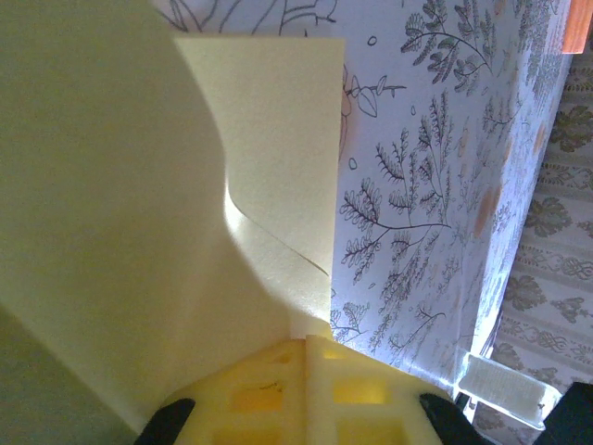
Hey, which is nearer the camera, the paper plane seen at (139, 204) or point (395, 117)? Answer: I'd say the paper plane seen at (139, 204).
Need the farther of point (502, 45) and point (307, 364) from the camera. Answer: Farther: point (502, 45)
please estimate depth for point (309, 196)
(in meters) Answer: 0.081 m or so.
Ranking point (360, 230) and point (460, 197) by distance from the camera, which comes out farther? Answer: The farther one is point (460, 197).
I'd like to know the distance between the paper plane seen at (139, 204) and point (309, 196). (in meters) Answer: ~0.039 m
Estimate how far point (307, 364) lies from point (502, 45) in the physical scene. (in meters) Answer: I'd say 0.191 m.
Checking: how far is point (395, 117) from point (382, 65)? (in meters) Answer: It's about 0.018 m.
